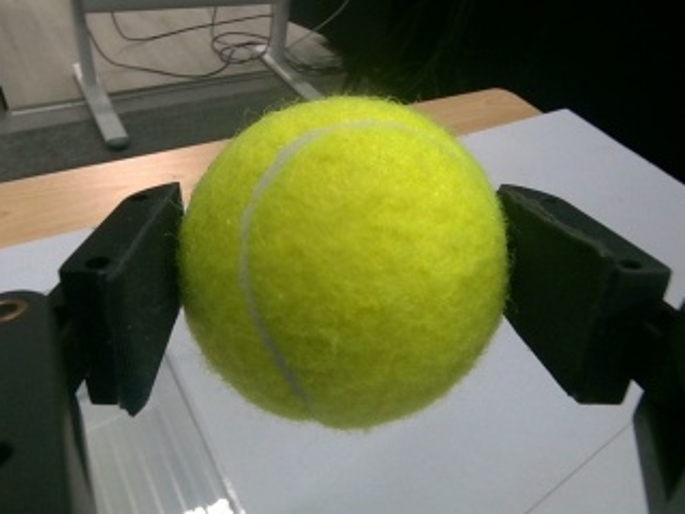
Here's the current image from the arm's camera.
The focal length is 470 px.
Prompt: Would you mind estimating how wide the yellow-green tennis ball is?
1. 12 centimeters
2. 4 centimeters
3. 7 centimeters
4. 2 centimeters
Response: 3

